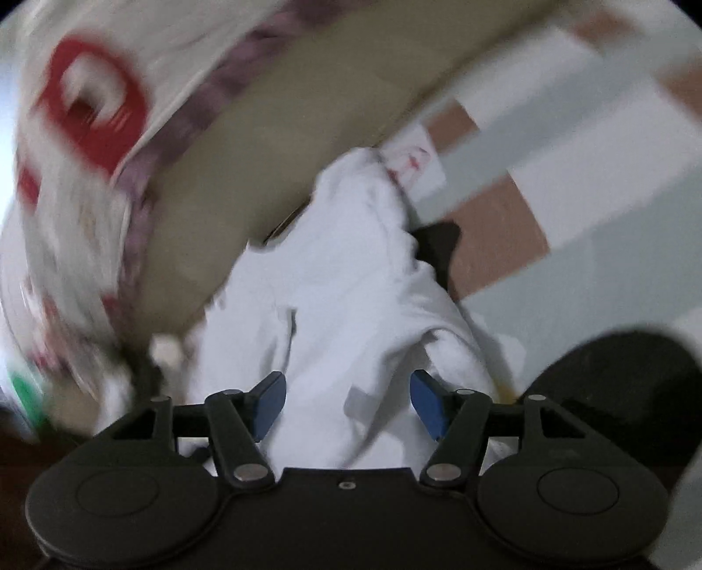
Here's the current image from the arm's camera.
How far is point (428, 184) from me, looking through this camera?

0.245 m

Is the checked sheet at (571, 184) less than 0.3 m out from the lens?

yes

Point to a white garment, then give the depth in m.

(351, 272), 0.273 m

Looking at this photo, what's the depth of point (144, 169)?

0.303 m

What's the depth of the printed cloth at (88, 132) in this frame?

0.282 m

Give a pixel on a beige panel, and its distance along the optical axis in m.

(272, 145), 0.365 m

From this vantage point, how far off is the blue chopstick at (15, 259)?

no blue chopstick in this image

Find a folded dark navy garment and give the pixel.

not visible

